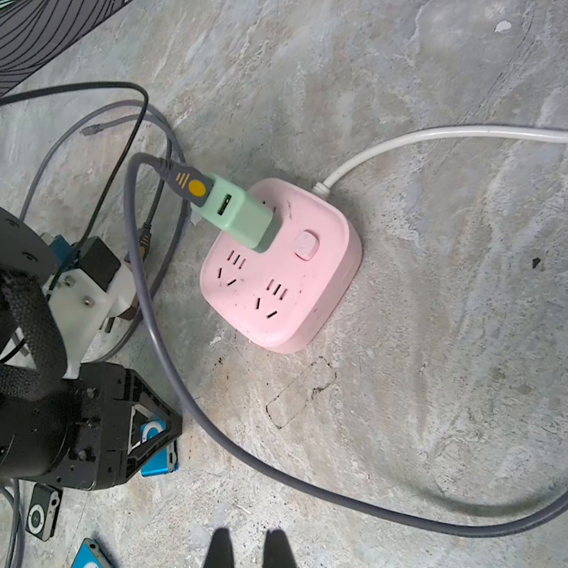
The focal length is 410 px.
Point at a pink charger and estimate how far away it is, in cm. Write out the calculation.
Location: (276, 291)
Opposite edges: (239, 330), (322, 200)
Apparent span = √((322 − 239)² + (330 − 200)²) = 154 px
Real span ≈ 9.8 cm
Depth = focal length × real span / apparent span = 410 × 9.8 / 154 = 26.1 cm
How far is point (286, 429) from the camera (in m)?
0.28
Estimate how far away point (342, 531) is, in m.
0.24
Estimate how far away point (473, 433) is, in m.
0.22
